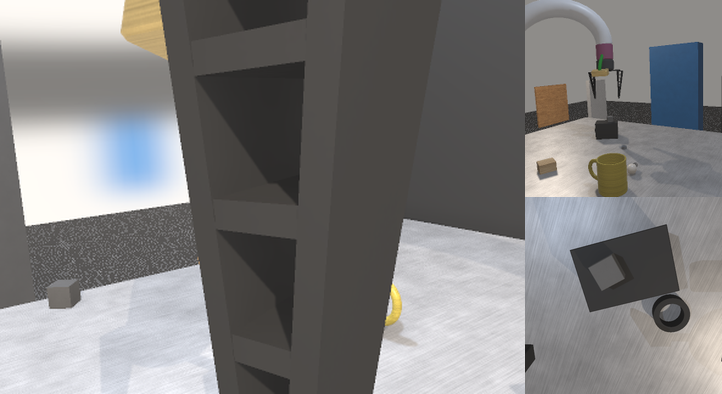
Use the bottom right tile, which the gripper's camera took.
| Euclidean the block at (607, 272)–the box at (637, 264) | 36mm |
| the block at (607, 272) depth (from camera) | 177mm |
| the point at (596, 201) distance to camera | 248mm |
